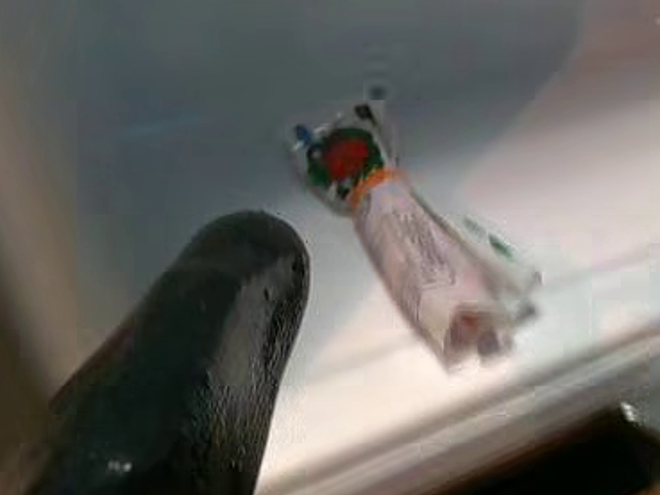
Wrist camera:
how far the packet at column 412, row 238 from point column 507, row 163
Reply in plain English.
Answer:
About 3.1 inches apart.
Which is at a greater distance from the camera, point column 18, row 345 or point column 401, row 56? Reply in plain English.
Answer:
Point column 401, row 56 is further away.
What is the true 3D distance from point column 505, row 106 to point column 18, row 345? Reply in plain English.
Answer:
Approximately 10.3 inches.
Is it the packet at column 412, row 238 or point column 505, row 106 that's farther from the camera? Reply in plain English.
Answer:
Point column 505, row 106, by depth.
